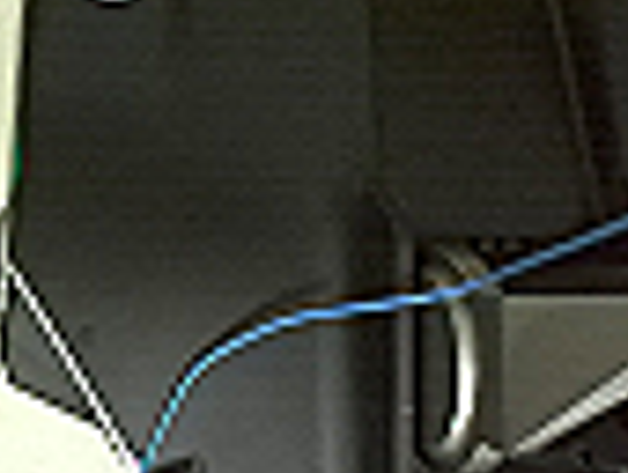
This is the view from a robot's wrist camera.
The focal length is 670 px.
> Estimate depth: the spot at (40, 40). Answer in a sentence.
The depth of the spot at (40, 40) is 39.0 cm.
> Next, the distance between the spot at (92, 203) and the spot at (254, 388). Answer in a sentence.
The real-world distance between the spot at (92, 203) and the spot at (254, 388) is approximately 14.2 cm.
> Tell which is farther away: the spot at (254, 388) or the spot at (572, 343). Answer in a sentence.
Comparing the spot at (254, 388) with the spot at (572, 343), the object at greater depth is the spot at (254, 388).
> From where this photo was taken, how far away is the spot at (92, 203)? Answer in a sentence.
The distance from the camera to the spot at (92, 203) is 38.7 cm.
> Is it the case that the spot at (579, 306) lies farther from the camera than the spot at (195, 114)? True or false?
false
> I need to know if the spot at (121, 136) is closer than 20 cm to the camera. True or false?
false
